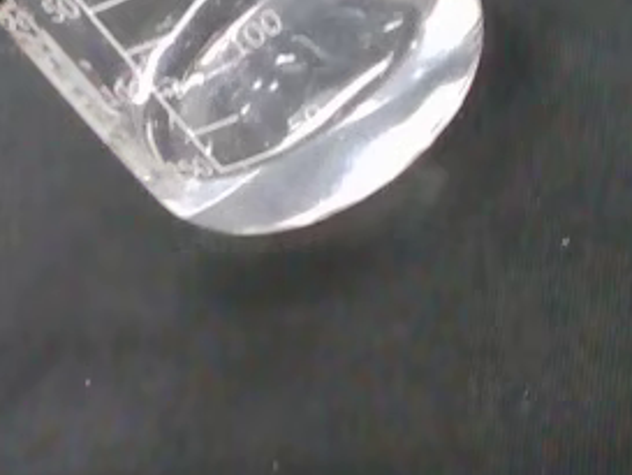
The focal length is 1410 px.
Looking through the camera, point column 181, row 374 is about 21.6 centimeters away.
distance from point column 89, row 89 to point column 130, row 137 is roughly 1.1 centimeters
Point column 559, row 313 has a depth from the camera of 18.9 centimeters.
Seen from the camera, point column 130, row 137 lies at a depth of 21.6 centimeters.
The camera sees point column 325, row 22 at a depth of 20.7 centimeters.
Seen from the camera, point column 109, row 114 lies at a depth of 21.4 centimeters.
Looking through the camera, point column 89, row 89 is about 21.1 centimeters away.
